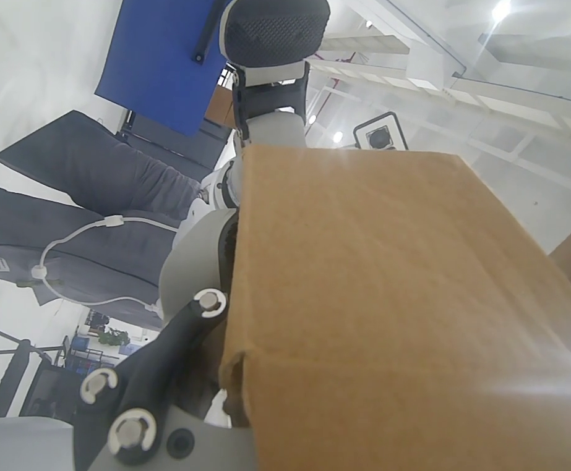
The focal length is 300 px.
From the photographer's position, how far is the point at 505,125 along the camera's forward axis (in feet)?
17.95

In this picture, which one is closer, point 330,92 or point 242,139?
point 242,139

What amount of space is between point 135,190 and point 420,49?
6562 mm

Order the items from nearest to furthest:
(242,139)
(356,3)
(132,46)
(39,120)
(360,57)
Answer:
1. (242,139)
2. (39,120)
3. (132,46)
4. (356,3)
5. (360,57)

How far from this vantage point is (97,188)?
673 millimetres

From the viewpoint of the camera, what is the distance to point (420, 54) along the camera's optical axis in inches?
222.61

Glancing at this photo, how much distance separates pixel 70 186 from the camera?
0.66 m

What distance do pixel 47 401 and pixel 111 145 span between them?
2668mm

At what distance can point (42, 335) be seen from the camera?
284.1 centimetres

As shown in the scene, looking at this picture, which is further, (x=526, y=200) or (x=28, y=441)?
(x=526, y=200)

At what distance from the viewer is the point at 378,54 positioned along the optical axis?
670.2 cm

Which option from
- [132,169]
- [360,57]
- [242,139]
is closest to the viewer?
[242,139]

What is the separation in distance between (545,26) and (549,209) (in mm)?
2810

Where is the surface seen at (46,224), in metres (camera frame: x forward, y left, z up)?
(0.586, 0.529, 0.025)

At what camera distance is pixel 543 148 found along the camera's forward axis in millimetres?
5097

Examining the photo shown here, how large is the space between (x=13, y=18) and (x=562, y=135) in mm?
6684

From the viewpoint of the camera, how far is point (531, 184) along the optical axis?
17.693 feet

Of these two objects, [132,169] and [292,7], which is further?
[132,169]

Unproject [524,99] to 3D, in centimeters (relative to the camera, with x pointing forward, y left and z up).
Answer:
(491.9, -378.4, 214.7)

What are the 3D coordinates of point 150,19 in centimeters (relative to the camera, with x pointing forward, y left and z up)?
(44.1, 21.4, 34.7)

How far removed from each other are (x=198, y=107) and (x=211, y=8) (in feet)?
0.55

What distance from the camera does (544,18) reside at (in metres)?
4.37

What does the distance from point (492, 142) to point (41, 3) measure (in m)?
6.92
